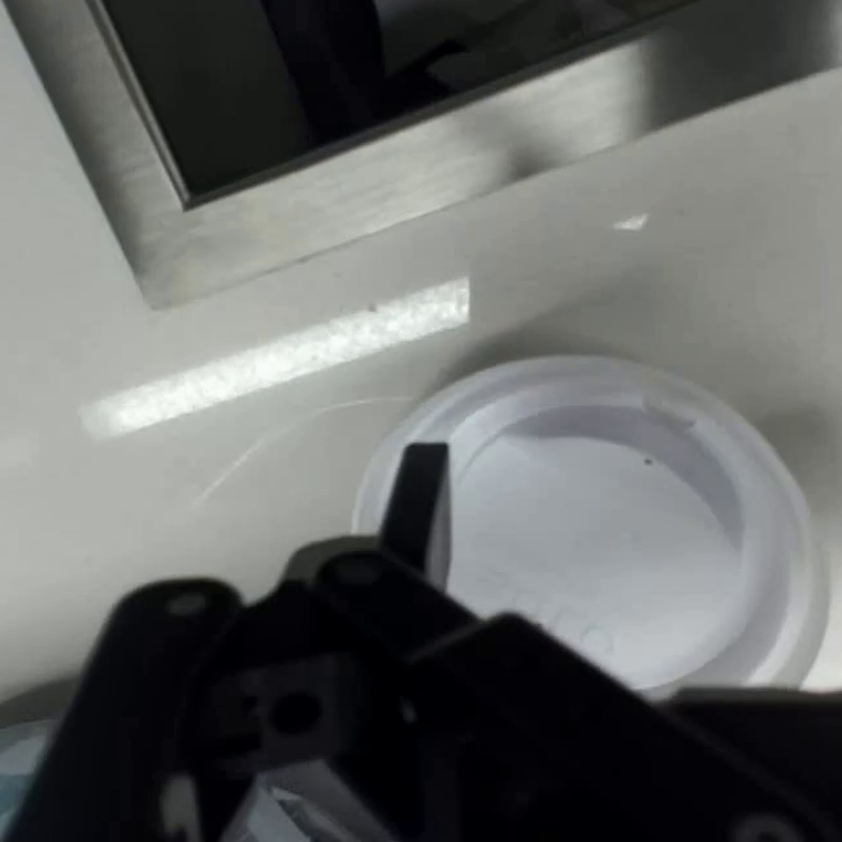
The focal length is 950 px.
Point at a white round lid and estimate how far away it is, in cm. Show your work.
Position in the image: (595, 543)
Edge pixels: (411, 413), (825, 613)
Size in the image = sqrt((825 - 411)**2 + (613 - 413)**2) = 460 px
Real size ~ 9.2 cm
Distance from the camera = focal length * real size / size in the image = 950 * 9.2 / 460 = 19.0 cm
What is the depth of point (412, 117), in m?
0.176
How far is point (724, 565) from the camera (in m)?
0.197
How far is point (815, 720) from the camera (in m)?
0.092
